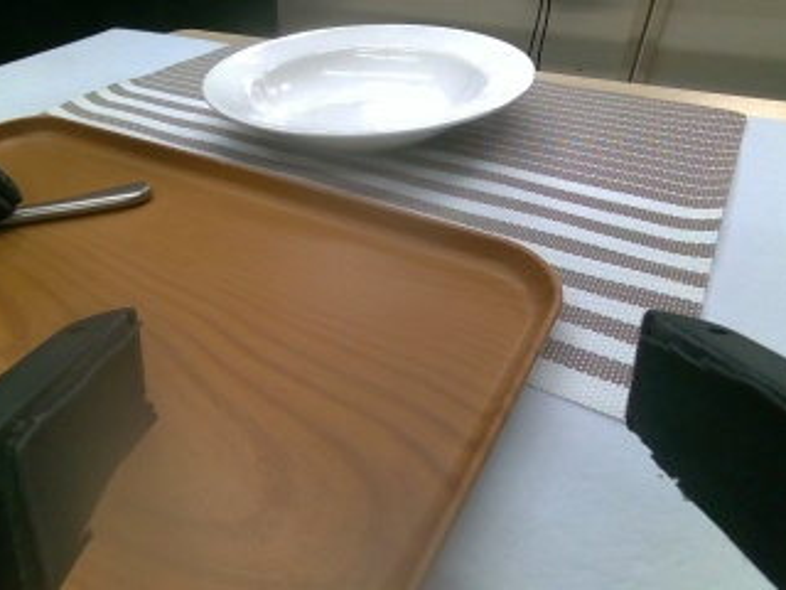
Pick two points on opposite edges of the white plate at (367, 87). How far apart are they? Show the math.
Physical span ~ 19.7 cm
Edges: (205, 87), (526, 87)
Apparent span = 526 - 205 = 321 px
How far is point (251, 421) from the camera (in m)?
0.174
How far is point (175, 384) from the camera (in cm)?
18.8
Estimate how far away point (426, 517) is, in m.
0.147
